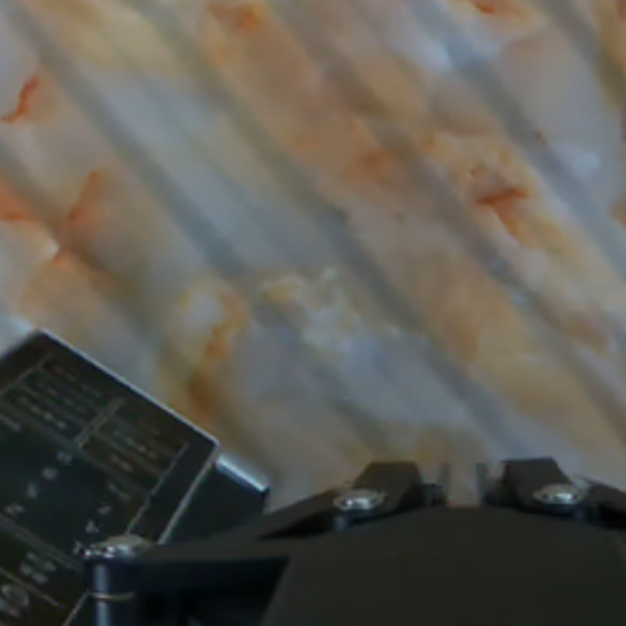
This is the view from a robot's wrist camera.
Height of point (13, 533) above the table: 0.152 m
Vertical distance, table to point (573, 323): 0.000 m
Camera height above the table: 0.439 m
